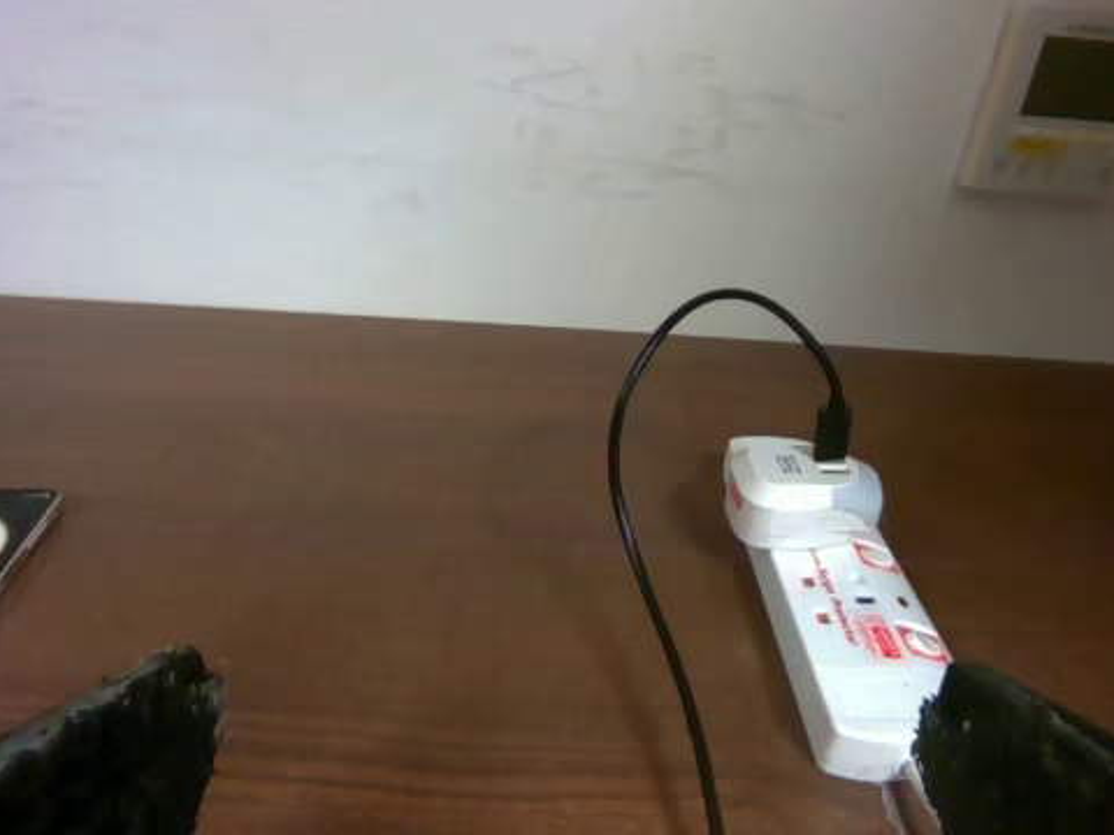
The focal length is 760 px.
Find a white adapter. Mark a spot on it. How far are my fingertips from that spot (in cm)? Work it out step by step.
Where the fingertips would meet: pixel (576, 691), depth ≈ 9.5 cm
White adapter: pixel (866, 657), depth ≈ 29.6 cm
Ahead = object depth - fingertip depth = 29.6 - 9.5 = 20.1 cm
Right of the fingertips ≈ 11.4 cm
Down from the fingertips ≈ 6.1 cm
Straight-line distance = √(ahead² + right² + down²) = √(20.1² + 11.4² + 6.1²) = 23.9 cm
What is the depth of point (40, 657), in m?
0.296
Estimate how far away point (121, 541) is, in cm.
35.7
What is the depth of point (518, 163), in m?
0.560
